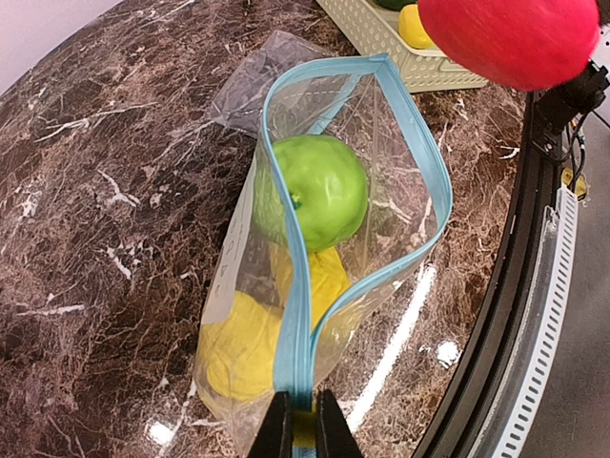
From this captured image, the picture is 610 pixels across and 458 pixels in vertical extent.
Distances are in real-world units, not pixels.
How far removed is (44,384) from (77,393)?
39 millimetres

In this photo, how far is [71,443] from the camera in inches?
7.81

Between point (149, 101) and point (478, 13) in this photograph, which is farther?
point (149, 101)

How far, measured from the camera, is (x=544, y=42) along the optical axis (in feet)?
0.232

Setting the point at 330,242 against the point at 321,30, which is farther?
the point at 321,30

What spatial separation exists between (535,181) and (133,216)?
0.496 metres

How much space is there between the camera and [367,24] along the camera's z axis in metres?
0.362

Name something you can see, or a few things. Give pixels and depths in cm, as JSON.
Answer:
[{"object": "light green apple", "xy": [319, 189], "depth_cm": 17.9}]

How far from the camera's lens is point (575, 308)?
29.8 cm

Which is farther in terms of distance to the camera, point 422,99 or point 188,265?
point 422,99

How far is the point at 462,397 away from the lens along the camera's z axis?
25.3 centimetres

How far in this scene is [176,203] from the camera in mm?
297

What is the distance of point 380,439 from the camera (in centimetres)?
23.5

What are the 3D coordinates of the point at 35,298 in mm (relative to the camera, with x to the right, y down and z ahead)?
(-253, 66, 243)

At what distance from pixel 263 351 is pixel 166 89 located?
0.325 metres

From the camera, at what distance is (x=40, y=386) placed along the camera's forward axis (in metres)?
0.212

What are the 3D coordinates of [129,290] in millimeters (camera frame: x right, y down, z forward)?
(-148, 53, 261)

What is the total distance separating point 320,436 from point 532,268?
1.188ft
